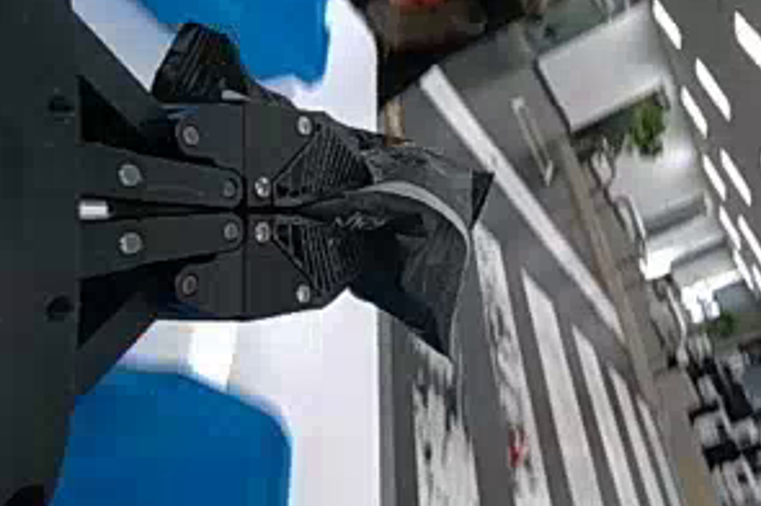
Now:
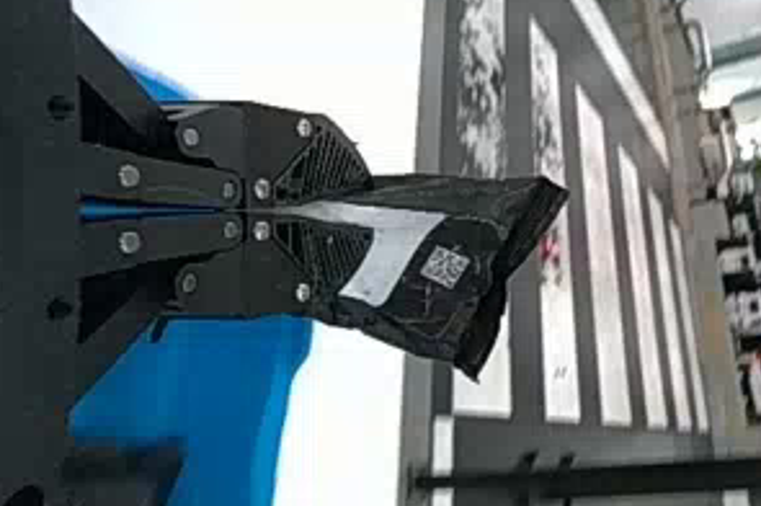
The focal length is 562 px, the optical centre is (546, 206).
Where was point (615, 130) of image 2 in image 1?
[565, 310]
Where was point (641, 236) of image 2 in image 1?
[610, 416]
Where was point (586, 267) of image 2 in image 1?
[559, 457]
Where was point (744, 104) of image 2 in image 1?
[683, 269]
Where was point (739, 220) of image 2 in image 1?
[704, 384]
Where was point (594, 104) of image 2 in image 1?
[541, 287]
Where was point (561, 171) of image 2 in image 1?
[518, 359]
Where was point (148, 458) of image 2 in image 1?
out of view
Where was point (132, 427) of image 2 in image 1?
out of view
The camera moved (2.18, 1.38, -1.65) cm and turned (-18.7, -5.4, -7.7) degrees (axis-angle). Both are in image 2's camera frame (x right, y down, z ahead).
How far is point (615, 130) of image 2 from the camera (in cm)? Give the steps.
Match in image 1: (565, 310)
Lens distortion: small
With the camera's turn undone = (565, 310) rotated by (18.7, 5.4, 7.7) degrees = (617, 131)
Shift in x = 617 - 615 = 2 px, too small to triangulate
Estimated depth ≈ 467.6 cm
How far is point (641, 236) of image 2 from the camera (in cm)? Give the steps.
Match in image 1: (610, 416)
Lens distortion: small
With the camera's turn undone = (610, 416) rotated by (18.7, 5.4, 7.7) degrees = (643, 235)
Shift in x = 643 - 641 = 2 px, too small to triangulate
Estimated depth ≈ 471.4 cm
